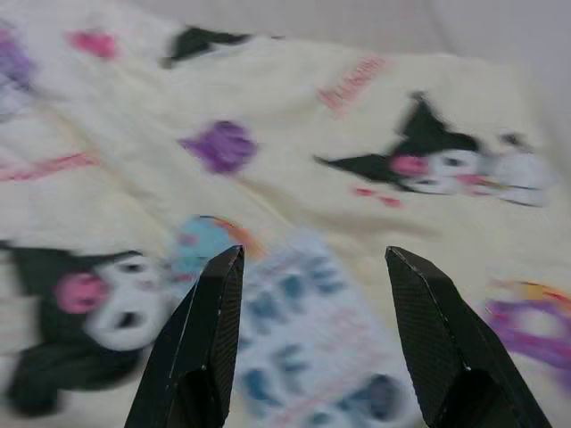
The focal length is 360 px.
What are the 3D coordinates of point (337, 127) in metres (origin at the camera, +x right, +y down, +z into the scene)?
(0.072, -0.120, 0.521)

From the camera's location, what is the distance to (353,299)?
343 millimetres

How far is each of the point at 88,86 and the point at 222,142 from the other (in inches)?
8.30

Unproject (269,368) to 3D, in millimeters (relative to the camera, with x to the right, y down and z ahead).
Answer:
(-15, 139, 327)

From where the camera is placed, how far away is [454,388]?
0.234ft

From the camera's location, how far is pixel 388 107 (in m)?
0.54

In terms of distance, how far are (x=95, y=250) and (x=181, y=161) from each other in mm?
147

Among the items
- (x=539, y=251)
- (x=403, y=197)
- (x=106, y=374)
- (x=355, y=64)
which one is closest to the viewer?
(x=106, y=374)

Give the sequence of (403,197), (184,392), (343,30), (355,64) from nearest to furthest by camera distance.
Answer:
(184,392)
(403,197)
(355,64)
(343,30)

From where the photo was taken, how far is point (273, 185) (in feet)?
1.49

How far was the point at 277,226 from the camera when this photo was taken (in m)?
0.42

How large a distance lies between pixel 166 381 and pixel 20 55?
2.158ft

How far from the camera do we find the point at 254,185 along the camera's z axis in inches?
17.86

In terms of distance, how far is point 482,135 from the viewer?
501mm

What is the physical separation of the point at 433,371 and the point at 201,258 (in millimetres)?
340

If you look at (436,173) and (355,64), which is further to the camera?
(355,64)

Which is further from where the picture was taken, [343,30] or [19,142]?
[343,30]

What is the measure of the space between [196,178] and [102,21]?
36.6 cm

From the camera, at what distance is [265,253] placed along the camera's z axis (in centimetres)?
40.4

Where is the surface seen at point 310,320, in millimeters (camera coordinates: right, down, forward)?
(21, 100, 340)

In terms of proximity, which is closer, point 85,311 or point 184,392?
point 184,392

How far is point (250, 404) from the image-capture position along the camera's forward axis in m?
0.32

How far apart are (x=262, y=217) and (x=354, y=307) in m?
0.15
